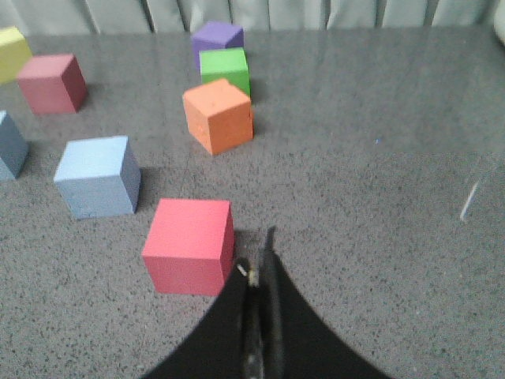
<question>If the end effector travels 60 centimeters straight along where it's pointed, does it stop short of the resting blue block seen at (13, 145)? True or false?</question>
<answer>false</answer>
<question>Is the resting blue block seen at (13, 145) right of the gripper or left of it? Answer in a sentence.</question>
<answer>Relative to the end effector, the resting blue block seen at (13, 145) falls on the left.</answer>
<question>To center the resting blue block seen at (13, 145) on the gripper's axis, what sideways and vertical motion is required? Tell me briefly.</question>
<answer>Move the gripper 28.0 centimeters left and 5.1 centimeters down.</answer>
